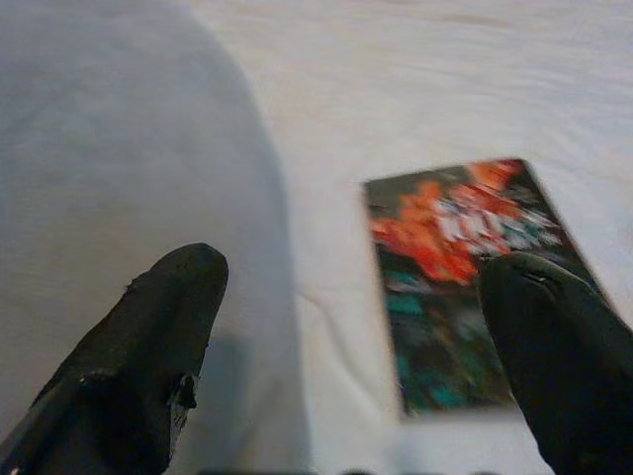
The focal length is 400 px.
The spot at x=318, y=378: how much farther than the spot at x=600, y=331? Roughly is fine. approx. 8 in
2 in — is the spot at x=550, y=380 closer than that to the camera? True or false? false
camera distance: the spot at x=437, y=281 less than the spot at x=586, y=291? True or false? false
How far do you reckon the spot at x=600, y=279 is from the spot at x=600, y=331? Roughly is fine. approx. 11 in
